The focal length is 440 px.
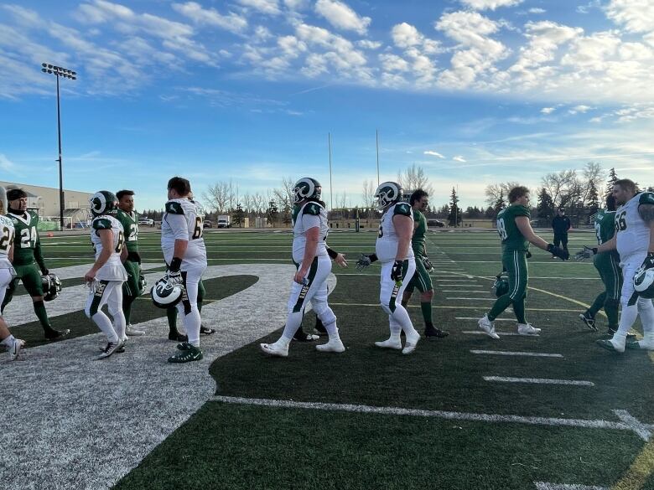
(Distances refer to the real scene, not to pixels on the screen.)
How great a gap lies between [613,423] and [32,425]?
438cm

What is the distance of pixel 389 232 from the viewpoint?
516 centimetres

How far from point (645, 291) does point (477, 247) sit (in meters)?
18.6

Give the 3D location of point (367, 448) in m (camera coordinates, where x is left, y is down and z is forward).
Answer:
(-0.27, 1.37, 2.92)

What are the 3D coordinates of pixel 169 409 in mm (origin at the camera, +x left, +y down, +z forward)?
(1277, 1335, 3539)

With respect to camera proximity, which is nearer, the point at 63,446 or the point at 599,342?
the point at 63,446

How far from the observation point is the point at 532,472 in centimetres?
265

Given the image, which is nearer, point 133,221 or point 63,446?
point 63,446

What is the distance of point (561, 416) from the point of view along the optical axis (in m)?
3.43

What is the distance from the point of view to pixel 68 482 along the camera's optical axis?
8.38 ft

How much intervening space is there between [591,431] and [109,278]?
4.91 m

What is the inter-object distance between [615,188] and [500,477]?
178 inches

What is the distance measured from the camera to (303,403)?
3652mm

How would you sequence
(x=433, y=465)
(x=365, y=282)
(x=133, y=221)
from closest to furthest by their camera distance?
(x=433, y=465)
(x=133, y=221)
(x=365, y=282)

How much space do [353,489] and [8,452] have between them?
230cm

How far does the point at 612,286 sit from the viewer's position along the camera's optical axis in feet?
19.5

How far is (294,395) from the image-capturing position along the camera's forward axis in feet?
12.5

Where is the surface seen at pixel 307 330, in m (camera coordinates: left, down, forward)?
(0.28, 1.24, 6.30)

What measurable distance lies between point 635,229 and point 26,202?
770 centimetres

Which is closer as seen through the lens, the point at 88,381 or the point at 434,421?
the point at 434,421

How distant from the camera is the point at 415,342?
508cm

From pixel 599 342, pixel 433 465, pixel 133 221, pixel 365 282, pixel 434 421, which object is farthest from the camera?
pixel 365 282

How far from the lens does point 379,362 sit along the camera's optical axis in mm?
4770
